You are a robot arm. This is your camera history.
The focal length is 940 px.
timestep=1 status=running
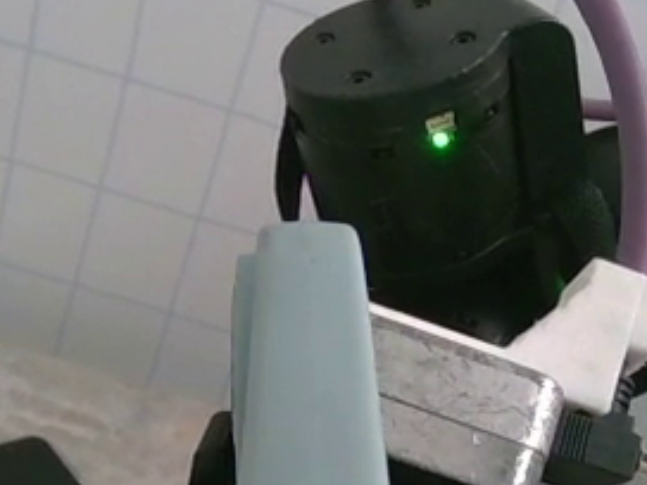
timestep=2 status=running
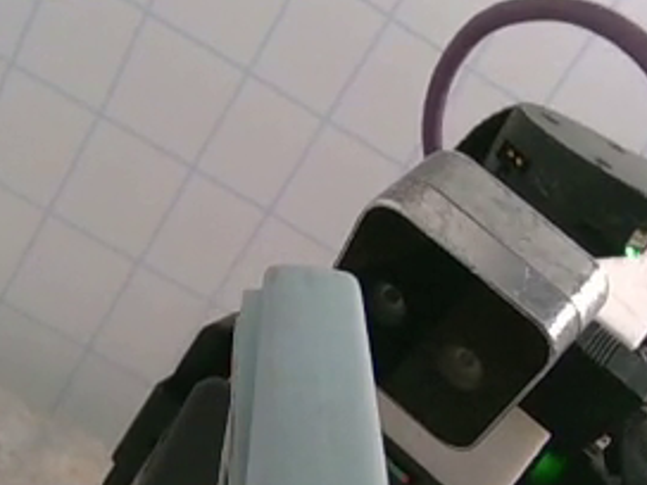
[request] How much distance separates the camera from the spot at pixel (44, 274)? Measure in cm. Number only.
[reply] 73.1
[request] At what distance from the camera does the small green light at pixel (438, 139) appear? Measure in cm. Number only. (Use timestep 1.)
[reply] 22.6
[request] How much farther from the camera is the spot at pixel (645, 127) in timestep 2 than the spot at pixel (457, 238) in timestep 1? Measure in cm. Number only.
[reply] 45.6
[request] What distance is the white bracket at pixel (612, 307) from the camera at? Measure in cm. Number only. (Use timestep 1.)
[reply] 17.1
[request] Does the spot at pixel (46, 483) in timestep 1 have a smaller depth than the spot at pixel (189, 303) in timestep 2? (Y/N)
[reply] Y.
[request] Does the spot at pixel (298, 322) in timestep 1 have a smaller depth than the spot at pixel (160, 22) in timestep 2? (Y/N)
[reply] Y.
